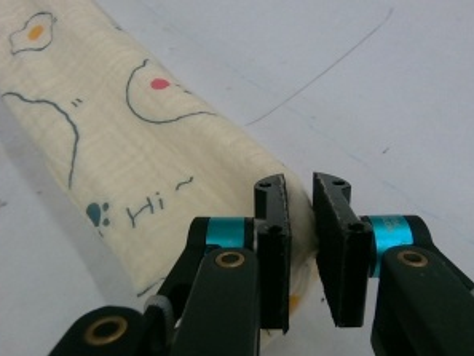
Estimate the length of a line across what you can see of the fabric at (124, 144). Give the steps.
Physical size ~ 6.6 cm
Edge pixels: (64, 189), (193, 95)
Size in the image = sqrt((193 - 64)**2 + (189 - 95)**2) = 160 px
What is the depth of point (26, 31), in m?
0.190
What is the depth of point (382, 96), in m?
0.170
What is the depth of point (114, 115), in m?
0.151
